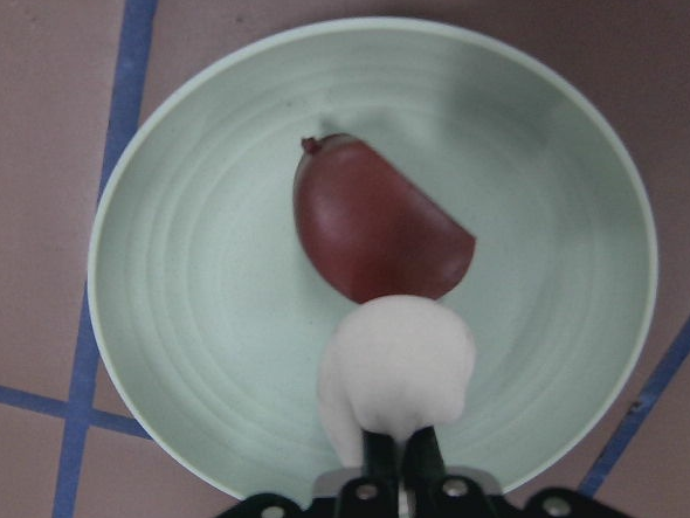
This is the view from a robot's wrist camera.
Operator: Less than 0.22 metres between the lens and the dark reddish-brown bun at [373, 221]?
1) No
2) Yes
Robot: 2) Yes
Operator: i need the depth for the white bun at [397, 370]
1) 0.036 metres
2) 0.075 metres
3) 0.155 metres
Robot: 3) 0.155 metres
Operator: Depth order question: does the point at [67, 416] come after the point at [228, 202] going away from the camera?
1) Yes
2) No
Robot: 1) Yes
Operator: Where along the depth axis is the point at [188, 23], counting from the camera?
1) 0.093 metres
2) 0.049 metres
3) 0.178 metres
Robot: 3) 0.178 metres
